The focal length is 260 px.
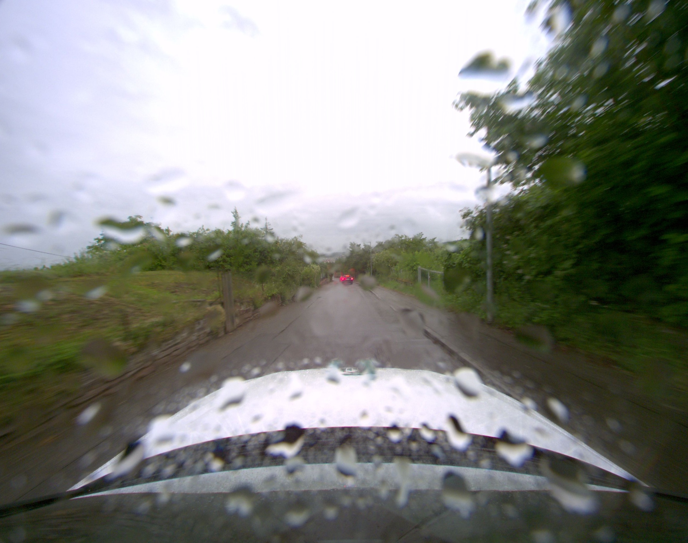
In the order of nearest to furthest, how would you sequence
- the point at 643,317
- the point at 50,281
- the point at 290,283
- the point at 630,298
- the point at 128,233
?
the point at 643,317, the point at 630,298, the point at 50,281, the point at 290,283, the point at 128,233

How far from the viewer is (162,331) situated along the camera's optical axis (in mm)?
4358

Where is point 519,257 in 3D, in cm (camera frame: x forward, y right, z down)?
(533, 352, -25)

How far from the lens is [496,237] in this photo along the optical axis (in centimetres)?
677

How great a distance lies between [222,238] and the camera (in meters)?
13.1

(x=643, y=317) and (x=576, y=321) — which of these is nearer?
(x=643, y=317)

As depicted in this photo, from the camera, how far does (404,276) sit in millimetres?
21492

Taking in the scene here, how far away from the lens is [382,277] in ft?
98.0

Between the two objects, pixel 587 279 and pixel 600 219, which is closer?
pixel 600 219

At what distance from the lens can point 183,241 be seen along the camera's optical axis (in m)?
15.1

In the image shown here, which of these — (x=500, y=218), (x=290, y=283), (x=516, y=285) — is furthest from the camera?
(x=290, y=283)

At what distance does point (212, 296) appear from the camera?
7.79 meters

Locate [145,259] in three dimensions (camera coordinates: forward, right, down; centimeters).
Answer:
(1539, -1214, -61)

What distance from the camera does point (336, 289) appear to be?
26.7m

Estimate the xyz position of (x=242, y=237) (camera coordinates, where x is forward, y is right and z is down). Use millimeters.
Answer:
(13368, -5507, -1651)

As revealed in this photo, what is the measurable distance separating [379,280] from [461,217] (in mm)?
21884

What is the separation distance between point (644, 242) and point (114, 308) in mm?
9282

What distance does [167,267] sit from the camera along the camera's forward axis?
13750 mm

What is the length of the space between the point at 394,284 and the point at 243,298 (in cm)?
1636

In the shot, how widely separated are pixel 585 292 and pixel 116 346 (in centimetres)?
727

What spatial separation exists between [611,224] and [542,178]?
1.96 m

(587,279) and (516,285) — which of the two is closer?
(587,279)

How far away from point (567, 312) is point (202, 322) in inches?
284
